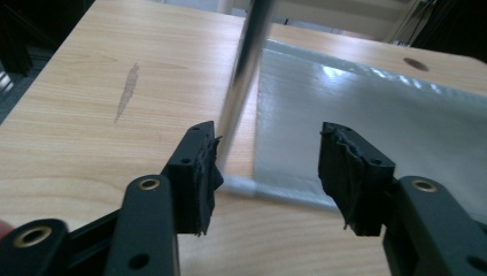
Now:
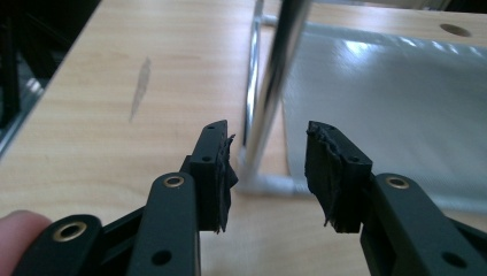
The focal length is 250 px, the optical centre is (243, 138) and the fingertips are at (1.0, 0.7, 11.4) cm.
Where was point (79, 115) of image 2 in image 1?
[64, 113]
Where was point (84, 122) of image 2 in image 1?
[69, 120]
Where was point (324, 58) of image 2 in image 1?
[301, 79]
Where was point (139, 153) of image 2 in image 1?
[123, 154]
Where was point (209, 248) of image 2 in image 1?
[188, 251]
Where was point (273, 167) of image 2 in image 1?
[244, 172]
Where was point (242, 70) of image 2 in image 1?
[226, 83]
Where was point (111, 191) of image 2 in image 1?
[94, 189]
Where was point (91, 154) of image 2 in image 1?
[75, 152]
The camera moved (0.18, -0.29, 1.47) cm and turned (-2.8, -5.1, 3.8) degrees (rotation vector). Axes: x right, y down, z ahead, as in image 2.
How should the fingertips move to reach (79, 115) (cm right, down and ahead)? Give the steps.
In image 1: (64, 113)
Lens distortion: small
Without the rotation = (64, 113) rotated by (2.8, 5.1, -3.8) degrees = (93, 113)
Shift in x = 93 - 79 = 14 px
Pixels from centre = 93 - 243 = -150 px
Depth = (focal length * move right - pixels from centre * move ahead) / shift = (250 * 0.18 - (-150) * 1.47) / 14 = (45 - (-220.5)) / 14 = 265.5 / 14 = 19.0 cm
Right of the camera = (x - centre x) * depth / focal length = (79 - 243) * 19.0 / 250 = -12.5 cm
Down from the camera = (y - centre y) * depth / focal length = (115 - 138) * 19.0 / 250 = -1.7 cm
From the fingertips = (right, down, depth) - fingertips = (-12.5, -1.7, 19.0) - (1.0, 0.7, 11.4) = (-13.5, -2.4, 7.6) cm
Between the fingers? no
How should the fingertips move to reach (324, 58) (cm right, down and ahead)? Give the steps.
In image 1: (301, 79)
Lens distortion: small
Without the rotation = (301, 79) rotated by (2.8, 5.1, -3.8) degrees = (321, 60)
Shift in x = 321 - 324 = -3 px, too small to triangulate
Estimated depth ~ 29.1 cm
Right of the camera = (x - centre x) * depth / focal length = (324 - 243) * 29.1 / 250 = 9.4 cm
Down from the camera = (y - centre y) * depth / focal length = (58 - 138) * 29.1 / 250 = -9.3 cm
From the fingertips = (right, down, depth) - fingertips = (9.4, -9.3, 29.1) - (1.0, 0.7, 11.4) = (8.4, -10.0, 17.7) cm
Between the fingers? no
